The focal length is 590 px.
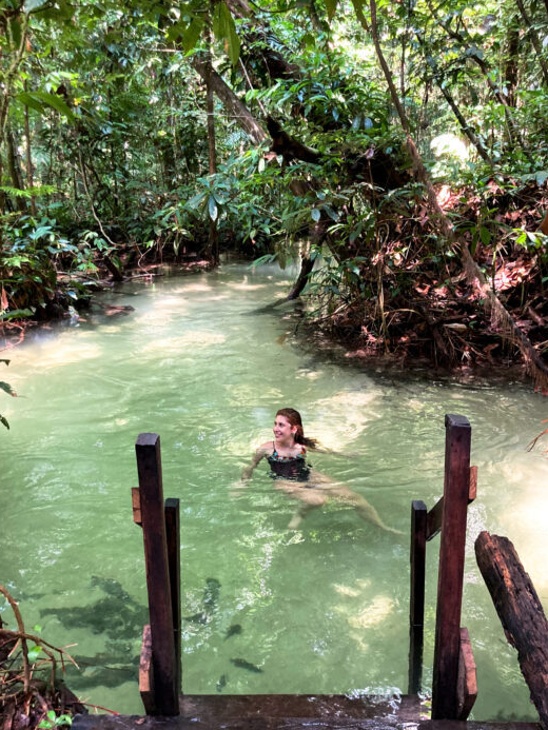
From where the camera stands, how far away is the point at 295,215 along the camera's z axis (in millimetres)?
7333

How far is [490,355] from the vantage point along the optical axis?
26.2ft

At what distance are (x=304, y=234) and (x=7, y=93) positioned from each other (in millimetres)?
6853

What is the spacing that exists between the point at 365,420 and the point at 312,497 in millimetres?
1663

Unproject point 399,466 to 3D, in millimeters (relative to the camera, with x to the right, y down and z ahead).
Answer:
(1187, 955, 5555)

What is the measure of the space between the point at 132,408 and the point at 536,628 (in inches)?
211

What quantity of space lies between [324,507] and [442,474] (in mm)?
1189

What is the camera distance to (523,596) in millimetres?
2406

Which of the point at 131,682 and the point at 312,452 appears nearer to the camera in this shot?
the point at 131,682

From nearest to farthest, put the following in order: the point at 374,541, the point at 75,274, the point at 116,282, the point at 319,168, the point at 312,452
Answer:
the point at 374,541 → the point at 312,452 → the point at 319,168 → the point at 75,274 → the point at 116,282

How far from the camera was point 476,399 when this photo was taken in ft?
22.6

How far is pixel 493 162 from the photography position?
8372mm

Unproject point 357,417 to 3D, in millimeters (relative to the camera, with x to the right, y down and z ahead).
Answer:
(926, 585, 6542)

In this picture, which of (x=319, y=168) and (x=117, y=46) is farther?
(x=117, y=46)

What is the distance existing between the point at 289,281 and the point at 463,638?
1214cm

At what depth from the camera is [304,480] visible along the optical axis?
519cm

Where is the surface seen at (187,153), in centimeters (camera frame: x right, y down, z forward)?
(-233, -568, 1625)

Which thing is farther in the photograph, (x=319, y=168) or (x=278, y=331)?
(x=278, y=331)

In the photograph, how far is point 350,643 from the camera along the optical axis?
3.41 m

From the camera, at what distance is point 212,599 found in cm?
386

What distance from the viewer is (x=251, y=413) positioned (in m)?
6.74

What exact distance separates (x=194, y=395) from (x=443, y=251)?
12.3ft

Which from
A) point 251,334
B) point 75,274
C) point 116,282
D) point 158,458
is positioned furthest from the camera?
point 116,282
